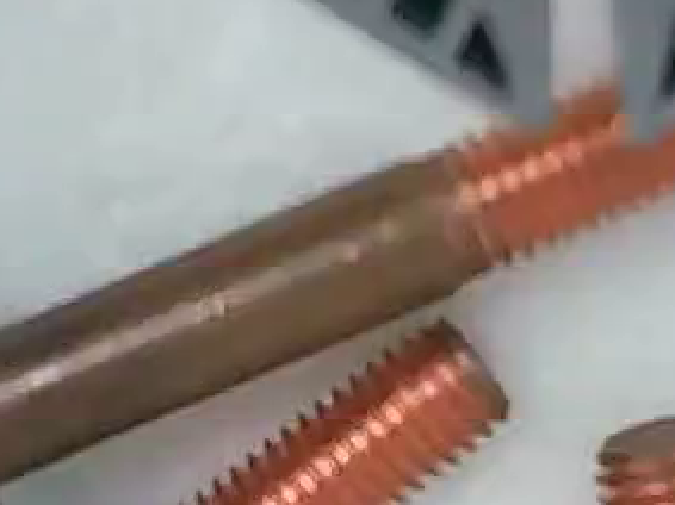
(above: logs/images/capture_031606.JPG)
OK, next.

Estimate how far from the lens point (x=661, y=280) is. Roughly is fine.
That's 180 mm.
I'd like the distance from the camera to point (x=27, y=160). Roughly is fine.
189 mm from the camera.
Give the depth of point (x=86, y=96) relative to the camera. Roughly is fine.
That's 194 mm.
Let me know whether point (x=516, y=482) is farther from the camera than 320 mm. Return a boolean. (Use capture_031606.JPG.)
False
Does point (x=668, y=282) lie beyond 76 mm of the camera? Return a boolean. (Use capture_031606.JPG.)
True
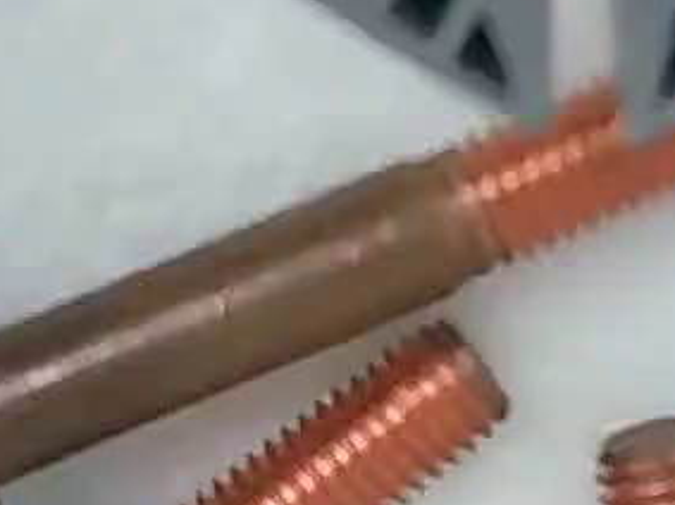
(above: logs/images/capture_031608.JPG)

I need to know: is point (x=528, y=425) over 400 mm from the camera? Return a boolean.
False
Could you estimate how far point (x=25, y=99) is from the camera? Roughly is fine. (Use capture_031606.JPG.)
Approximately 194 mm.
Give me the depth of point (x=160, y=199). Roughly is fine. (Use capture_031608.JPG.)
The depth is 186 mm.
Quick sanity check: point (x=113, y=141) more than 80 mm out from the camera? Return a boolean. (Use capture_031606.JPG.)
True
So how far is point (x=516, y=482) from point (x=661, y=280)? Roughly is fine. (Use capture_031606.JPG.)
Around 42 mm.
